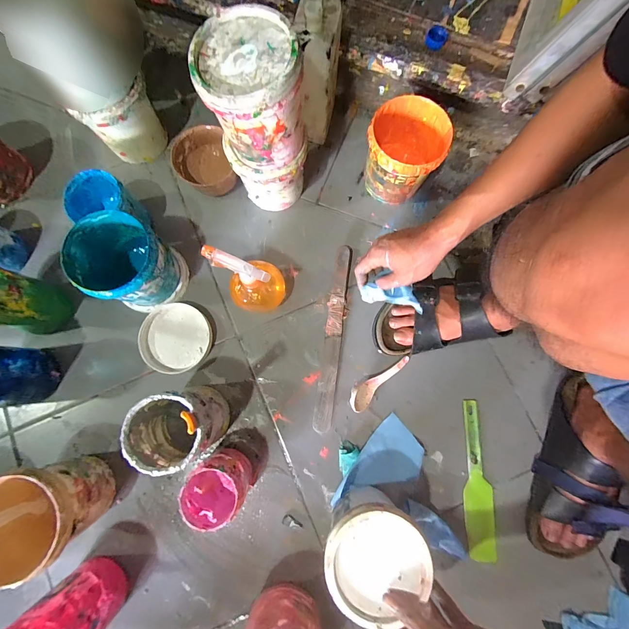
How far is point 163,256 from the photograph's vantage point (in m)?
0.483

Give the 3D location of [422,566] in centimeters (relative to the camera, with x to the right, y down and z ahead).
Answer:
(13.0, 30.4, 37.3)

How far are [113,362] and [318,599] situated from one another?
50.4 centimetres

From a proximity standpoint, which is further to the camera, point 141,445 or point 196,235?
point 196,235

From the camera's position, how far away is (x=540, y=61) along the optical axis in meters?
0.421

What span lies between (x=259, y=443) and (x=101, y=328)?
13.59 inches

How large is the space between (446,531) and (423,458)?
0.109 metres

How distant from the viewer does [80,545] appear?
491 millimetres

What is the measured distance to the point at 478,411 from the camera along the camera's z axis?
51.8 centimetres

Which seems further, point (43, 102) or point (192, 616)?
point (43, 102)

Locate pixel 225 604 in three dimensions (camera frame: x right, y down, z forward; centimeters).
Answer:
(-13.4, 43.6, 46.6)

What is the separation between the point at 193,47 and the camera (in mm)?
345

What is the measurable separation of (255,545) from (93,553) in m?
0.252

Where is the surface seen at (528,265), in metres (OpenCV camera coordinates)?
(0.120, -0.028, 0.174)

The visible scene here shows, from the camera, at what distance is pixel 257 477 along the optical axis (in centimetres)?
50.3

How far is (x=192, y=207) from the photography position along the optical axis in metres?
0.578

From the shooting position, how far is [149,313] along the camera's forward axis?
1.766 feet

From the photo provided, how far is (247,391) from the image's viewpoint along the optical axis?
1.729 ft

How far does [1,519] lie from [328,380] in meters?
0.493

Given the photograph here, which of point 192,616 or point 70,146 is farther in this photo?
point 70,146

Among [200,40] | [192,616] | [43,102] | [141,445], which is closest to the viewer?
[200,40]

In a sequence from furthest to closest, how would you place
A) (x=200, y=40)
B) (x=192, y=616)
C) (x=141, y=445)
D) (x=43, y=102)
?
1. (x=43, y=102)
2. (x=192, y=616)
3. (x=141, y=445)
4. (x=200, y=40)

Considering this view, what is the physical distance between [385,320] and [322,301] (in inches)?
4.47
